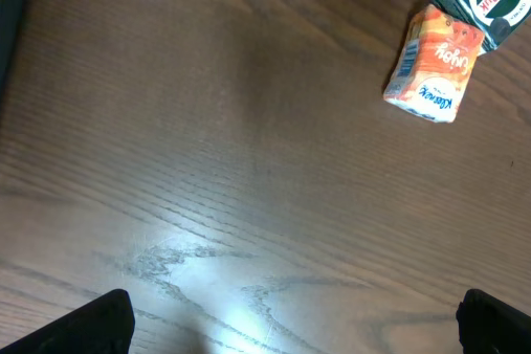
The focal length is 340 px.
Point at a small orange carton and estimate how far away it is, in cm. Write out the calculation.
Pixel: (426, 88)
Endpoints: (402, 51), (468, 76)
Apparent size = √((468 − 402)² + (76 − 51)²) = 71 px
Real size ≈ 5.3 cm
Depth = focal length × real size / apparent size = 340 × 5.3 / 71 = 25.4 cm
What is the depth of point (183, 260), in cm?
27.4
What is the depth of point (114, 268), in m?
0.267
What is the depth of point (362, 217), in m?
0.293
